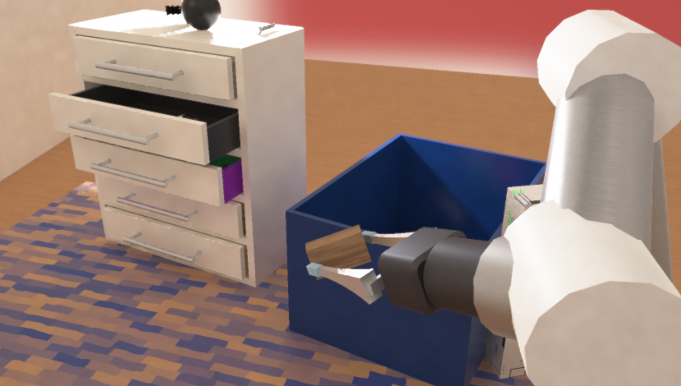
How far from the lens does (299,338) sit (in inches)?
39.79

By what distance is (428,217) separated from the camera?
127.9 centimetres

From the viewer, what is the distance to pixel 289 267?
0.977 metres

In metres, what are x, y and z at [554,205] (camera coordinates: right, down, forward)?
(0.162, 0.010, 0.472)

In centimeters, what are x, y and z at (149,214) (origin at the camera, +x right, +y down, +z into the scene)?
(-36.8, 4.2, 120.3)

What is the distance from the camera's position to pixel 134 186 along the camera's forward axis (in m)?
1.175

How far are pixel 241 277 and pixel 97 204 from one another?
509 millimetres

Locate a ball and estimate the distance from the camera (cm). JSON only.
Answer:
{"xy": [201, 11], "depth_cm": 103.6}

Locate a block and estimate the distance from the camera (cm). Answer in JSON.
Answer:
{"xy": [339, 250], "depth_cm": 69.3}

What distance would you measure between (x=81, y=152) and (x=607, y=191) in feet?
3.135

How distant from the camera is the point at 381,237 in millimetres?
692

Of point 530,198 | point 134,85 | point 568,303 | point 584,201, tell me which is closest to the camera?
point 568,303

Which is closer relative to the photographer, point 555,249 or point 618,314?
point 618,314

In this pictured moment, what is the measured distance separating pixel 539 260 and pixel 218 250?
0.794 m

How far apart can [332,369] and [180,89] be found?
0.512m

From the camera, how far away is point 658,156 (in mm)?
601

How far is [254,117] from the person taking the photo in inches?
40.32

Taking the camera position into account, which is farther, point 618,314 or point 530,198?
point 530,198

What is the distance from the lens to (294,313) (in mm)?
1010
